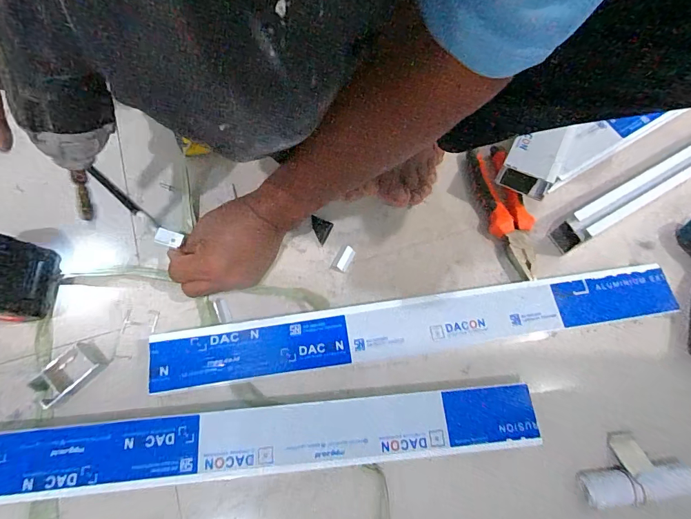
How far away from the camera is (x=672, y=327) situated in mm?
468

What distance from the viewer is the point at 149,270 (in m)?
0.450

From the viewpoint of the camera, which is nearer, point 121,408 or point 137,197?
point 121,408

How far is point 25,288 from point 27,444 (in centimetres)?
14.9

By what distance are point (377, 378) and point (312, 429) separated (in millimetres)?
88

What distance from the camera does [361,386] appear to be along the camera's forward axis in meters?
0.428

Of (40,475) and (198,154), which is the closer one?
(40,475)

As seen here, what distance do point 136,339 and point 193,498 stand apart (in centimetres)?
17.6

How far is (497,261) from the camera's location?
19.10 inches

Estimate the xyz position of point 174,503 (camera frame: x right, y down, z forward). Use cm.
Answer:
(-16.6, 23.7, 38.1)

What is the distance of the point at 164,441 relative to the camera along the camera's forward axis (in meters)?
0.370

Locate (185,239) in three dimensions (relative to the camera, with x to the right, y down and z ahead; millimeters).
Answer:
(-181, -22, 441)

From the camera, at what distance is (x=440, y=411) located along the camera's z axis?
0.392m

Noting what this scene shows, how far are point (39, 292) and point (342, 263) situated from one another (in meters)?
0.324

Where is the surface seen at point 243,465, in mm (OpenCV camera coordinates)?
(-95, 191, 364)

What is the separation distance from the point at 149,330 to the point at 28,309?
0.379 feet

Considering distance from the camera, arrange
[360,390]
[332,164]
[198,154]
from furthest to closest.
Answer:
1. [198,154]
2. [360,390]
3. [332,164]

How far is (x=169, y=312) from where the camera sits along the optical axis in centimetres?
44.7

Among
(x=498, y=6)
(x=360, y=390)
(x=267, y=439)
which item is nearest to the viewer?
(x=498, y=6)

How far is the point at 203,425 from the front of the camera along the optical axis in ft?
1.238

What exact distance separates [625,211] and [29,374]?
681mm

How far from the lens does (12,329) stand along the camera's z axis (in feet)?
1.411
